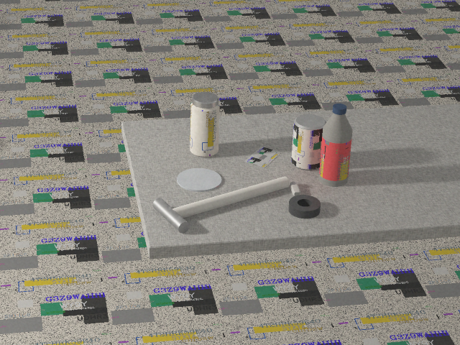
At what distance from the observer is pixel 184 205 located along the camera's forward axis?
2.42 meters

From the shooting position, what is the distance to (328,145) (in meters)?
2.52

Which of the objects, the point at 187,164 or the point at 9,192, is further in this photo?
the point at 9,192

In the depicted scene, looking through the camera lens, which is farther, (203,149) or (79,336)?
(79,336)

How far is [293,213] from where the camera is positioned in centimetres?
244.8

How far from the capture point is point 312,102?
15.628 ft

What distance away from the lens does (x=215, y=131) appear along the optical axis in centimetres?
263.5

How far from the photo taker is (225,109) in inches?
184.18

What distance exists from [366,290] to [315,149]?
1.12 meters

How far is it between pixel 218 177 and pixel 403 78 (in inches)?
101.55

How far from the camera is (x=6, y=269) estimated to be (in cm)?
363.3

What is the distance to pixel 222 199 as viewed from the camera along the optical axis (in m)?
2.46

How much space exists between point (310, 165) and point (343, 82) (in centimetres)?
238.1

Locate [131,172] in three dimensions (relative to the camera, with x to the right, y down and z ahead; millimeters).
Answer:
(-223, 1, 2612)

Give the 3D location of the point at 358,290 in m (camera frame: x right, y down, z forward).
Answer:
(0.401, 0.367, 3.601)

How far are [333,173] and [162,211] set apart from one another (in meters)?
0.40

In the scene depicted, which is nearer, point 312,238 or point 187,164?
point 312,238
